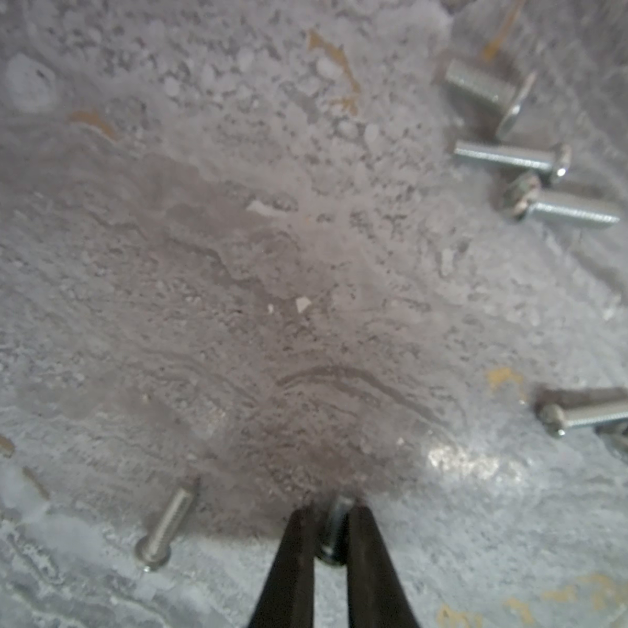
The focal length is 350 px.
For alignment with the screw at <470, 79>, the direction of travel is right.
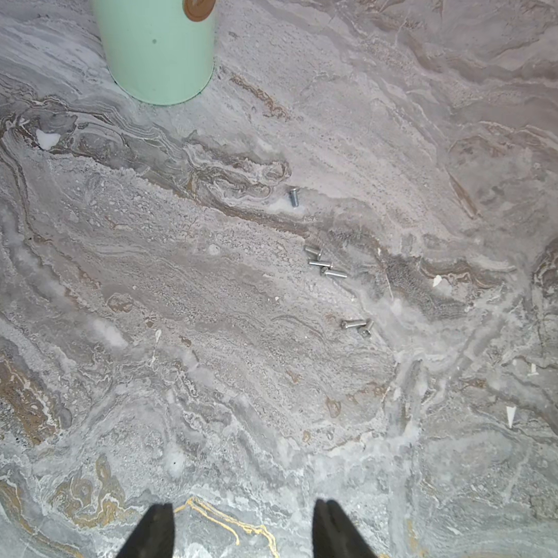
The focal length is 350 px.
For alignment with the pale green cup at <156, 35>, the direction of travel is left.
